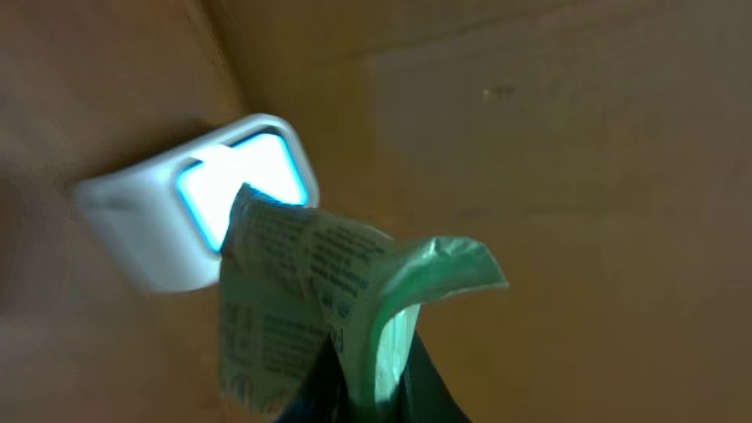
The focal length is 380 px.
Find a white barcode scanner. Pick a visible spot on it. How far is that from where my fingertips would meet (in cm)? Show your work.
Where the fingertips would meet: pixel (371, 349), depth ≈ 9.5 cm
White barcode scanner: pixel (155, 206), depth ≈ 24.5 cm
Forward = object depth - fingertip depth = 24.5 - 9.5 = 15.0 cm
Right of the fingertips ≈ -14.0 cm
Down from the fingertips ≈ -3.7 cm
Total distance = sqrt(forward^2 + right^2 + down^2) = sqrt(15.0^2 + (-14.0)^2 + (-3.7)^2) = 20.8 cm
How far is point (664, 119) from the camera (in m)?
0.24
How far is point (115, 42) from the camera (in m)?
0.27
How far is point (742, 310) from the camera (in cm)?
27.5
